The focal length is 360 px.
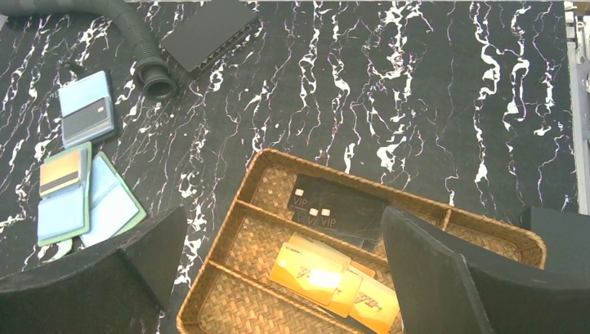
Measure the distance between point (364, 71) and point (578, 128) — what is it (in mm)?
300

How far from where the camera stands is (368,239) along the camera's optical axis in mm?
463

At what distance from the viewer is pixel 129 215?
53.8 centimetres

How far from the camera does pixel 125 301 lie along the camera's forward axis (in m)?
0.092

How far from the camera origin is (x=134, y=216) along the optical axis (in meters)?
0.537

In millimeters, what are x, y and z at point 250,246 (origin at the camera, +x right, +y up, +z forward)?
(-63, -111, 495)

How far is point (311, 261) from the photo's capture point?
46.7 cm

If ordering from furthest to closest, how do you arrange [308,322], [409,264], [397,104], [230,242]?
[397,104] > [230,242] > [308,322] > [409,264]

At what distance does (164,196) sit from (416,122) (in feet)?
1.306

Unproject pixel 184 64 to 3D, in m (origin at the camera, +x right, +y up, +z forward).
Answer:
(-0.192, 0.177, 0.609)

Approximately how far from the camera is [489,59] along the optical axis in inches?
21.16

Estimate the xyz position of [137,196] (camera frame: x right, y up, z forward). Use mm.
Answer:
(-251, -47, 558)

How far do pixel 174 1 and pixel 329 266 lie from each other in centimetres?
60.3

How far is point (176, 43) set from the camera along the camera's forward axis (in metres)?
0.633

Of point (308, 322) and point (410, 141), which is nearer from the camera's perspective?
point (308, 322)

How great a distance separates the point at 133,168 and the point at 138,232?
51.6 cm

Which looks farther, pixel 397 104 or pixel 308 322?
pixel 397 104

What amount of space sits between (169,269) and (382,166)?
415 millimetres

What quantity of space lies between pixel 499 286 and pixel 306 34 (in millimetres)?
605

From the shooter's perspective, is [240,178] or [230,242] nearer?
[230,242]

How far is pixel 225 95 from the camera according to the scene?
1.967 ft

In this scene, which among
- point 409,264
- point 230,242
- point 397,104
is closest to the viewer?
point 409,264

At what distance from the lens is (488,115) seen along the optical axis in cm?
50.5
